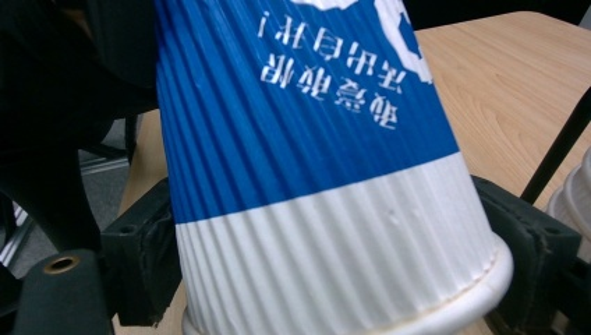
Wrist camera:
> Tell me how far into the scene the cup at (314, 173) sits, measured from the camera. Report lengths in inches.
Close to 2.0 inches.
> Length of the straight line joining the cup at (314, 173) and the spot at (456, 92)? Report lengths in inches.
13.5 inches or so.
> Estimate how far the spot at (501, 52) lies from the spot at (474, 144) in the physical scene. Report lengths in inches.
It's about 8.2 inches.
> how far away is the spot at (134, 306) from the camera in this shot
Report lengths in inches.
2.5 inches, roughly.
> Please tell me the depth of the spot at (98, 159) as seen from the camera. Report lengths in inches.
49.4 inches or so.
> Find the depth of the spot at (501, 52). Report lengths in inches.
Roughly 15.5 inches.
